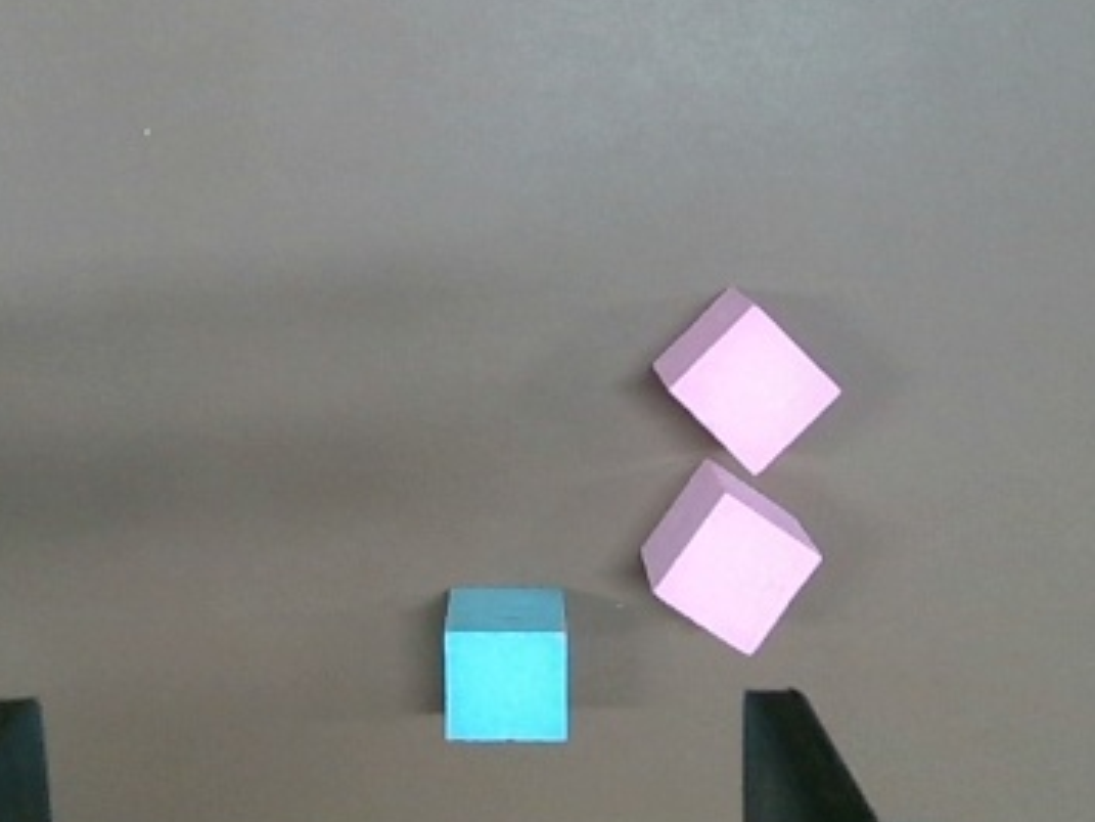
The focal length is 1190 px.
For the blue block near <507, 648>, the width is 6.2 centimeters.
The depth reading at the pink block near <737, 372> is 57.0 centimeters.
